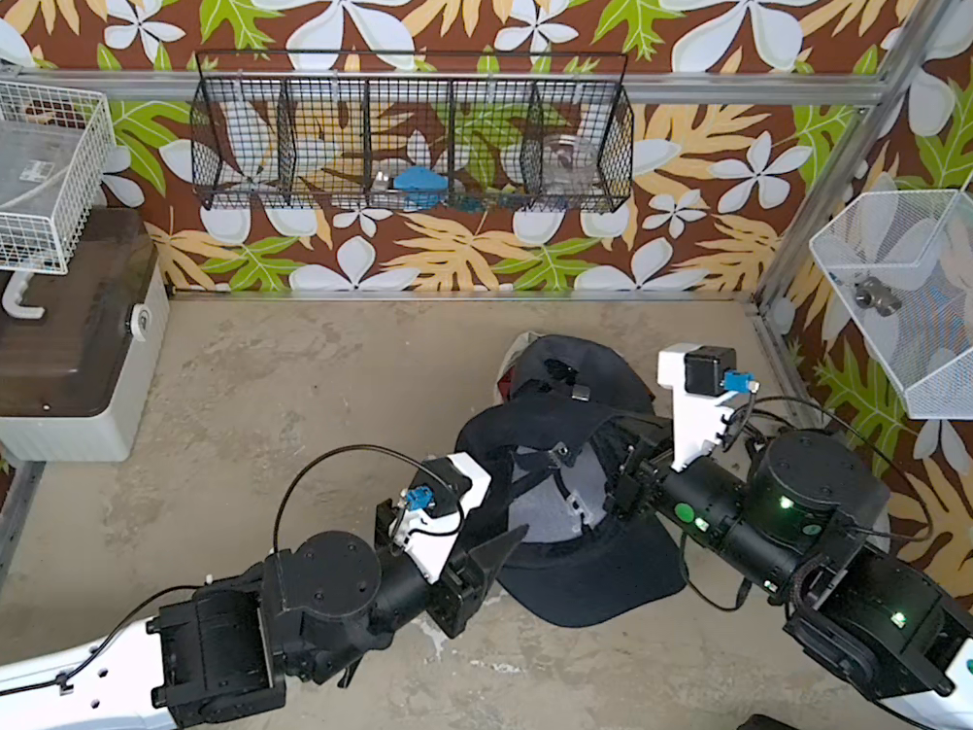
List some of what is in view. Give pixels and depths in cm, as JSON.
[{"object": "white box with brown lid", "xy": [50, 365], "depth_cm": 93.6}]
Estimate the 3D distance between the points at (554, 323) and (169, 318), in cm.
64.7
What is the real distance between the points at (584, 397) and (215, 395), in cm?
55.4
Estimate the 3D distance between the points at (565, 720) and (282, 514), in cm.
56.7
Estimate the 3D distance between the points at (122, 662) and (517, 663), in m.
0.54
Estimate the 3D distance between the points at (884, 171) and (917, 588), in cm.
75.2
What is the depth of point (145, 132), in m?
1.02
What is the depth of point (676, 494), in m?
0.54
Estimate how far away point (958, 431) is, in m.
0.85
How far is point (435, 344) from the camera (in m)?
1.17
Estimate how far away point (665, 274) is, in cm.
124.4
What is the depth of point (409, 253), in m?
1.21
